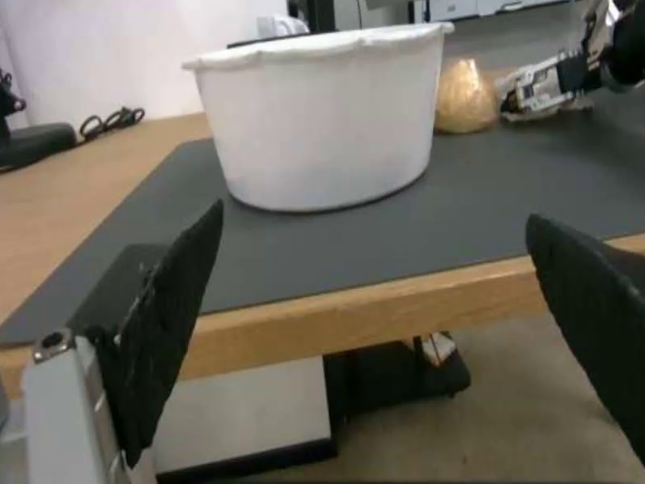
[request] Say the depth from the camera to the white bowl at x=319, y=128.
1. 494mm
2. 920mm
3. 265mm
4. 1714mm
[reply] 3.
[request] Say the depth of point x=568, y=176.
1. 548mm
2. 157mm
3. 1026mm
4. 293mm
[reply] 4.
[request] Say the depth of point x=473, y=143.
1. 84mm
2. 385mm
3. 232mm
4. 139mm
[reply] 2.
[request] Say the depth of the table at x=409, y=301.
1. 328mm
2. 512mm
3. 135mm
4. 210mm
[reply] 4.
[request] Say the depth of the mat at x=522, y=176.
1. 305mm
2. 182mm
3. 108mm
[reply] 1.
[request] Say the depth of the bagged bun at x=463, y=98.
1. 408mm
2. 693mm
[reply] 1.
